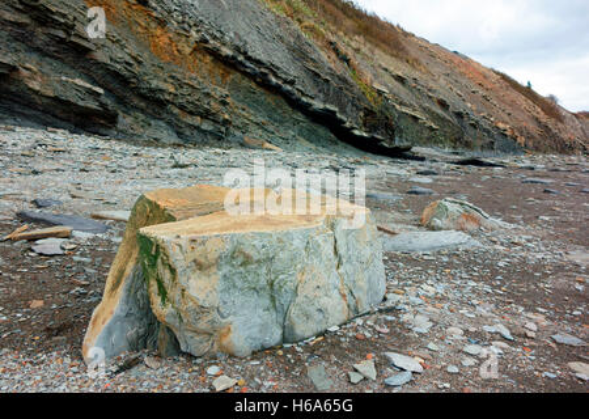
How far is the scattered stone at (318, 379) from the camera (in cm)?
163.0
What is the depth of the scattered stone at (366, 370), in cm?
168.7
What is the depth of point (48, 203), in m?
4.098
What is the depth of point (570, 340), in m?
2.065
